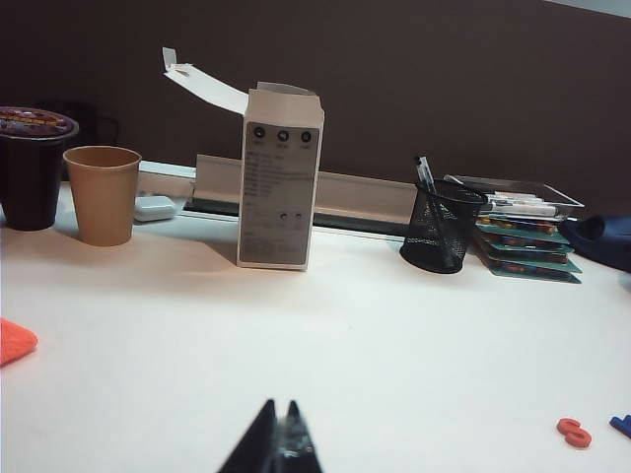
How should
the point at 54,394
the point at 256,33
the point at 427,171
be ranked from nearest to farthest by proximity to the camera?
the point at 54,394 → the point at 427,171 → the point at 256,33

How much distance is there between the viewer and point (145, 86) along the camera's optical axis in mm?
655

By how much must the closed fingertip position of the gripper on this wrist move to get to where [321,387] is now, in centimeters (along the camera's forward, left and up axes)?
(25.4, -0.8, -7.9)

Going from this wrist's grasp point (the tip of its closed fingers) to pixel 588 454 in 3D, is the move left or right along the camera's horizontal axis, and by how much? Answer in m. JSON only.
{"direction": "right", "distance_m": 0.204}

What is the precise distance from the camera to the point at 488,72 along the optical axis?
677 mm

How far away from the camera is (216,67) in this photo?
2.132 feet

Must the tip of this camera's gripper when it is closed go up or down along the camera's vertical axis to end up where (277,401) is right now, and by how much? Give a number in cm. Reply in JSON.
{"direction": "down", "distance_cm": 8.2}

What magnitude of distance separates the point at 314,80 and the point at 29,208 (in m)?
0.41

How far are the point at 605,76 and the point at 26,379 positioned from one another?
823mm

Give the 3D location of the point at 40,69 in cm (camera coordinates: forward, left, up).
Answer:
(63.6, 40.1, 23.9)

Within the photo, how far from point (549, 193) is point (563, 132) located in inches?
4.60

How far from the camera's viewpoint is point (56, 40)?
2.038 ft

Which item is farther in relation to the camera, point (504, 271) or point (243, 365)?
point (504, 271)

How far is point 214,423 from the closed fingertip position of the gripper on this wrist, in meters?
0.23

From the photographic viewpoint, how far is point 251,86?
665mm

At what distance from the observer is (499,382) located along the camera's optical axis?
390mm

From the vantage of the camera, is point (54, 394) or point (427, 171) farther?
point (427, 171)

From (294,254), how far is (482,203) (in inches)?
9.27

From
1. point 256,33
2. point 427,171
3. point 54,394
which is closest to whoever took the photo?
point 54,394

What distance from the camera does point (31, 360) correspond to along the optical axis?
0.33m

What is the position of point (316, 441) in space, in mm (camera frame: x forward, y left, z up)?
(303, 5, -138)

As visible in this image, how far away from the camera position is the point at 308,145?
44.5cm

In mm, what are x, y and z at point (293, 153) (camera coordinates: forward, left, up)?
(446, 31, 85)

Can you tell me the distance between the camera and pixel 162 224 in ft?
1.86

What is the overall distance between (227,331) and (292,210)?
14.8 centimetres

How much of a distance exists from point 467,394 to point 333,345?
118 mm

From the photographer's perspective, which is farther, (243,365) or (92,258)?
(92,258)
